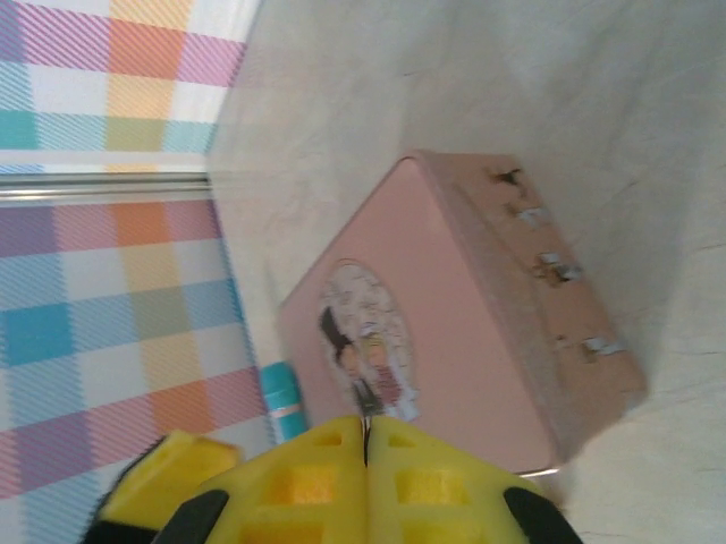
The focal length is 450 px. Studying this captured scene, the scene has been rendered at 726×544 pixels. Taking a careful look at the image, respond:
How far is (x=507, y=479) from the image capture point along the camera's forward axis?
0.066 meters

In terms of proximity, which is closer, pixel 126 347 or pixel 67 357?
pixel 67 357

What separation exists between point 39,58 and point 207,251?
1.300 ft

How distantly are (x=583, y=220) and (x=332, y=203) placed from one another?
27.6 centimetres

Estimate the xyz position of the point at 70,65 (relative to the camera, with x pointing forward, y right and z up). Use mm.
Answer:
(568, -369, 269)

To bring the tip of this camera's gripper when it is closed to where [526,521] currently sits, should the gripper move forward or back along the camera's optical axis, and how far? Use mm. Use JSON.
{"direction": "back", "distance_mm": 37}

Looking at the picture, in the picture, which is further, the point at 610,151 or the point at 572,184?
the point at 572,184

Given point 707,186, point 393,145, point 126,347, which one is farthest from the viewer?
point 126,347

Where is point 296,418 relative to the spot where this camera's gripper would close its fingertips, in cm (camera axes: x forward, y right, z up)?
(50.4, -8.3, -16.0)

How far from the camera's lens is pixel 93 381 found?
68.3 centimetres

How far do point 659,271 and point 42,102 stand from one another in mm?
739

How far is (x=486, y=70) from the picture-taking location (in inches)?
11.73

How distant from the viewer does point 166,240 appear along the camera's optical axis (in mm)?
825

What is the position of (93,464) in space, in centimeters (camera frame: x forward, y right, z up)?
(64.2, -38.4, -27.8)

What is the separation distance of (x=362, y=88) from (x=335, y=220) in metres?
0.136

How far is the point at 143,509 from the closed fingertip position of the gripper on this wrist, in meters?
0.126

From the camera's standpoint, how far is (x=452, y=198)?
23.5cm

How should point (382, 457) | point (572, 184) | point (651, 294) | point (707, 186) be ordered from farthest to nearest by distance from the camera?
point (572, 184) > point (651, 294) > point (707, 186) > point (382, 457)

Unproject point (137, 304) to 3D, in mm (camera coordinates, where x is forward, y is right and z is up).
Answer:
(758, -376, -53)

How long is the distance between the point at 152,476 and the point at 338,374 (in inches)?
7.29

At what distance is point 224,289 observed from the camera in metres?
0.842

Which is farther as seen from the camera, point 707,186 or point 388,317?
point 388,317

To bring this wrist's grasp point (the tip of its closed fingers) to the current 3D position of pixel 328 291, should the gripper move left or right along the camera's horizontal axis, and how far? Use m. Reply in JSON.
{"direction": "left", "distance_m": 0.024}

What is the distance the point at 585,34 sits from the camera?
9.53 inches

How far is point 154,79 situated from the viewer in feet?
2.065

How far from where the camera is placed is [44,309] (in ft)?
2.258

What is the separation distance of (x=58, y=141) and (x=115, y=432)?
0.457 meters
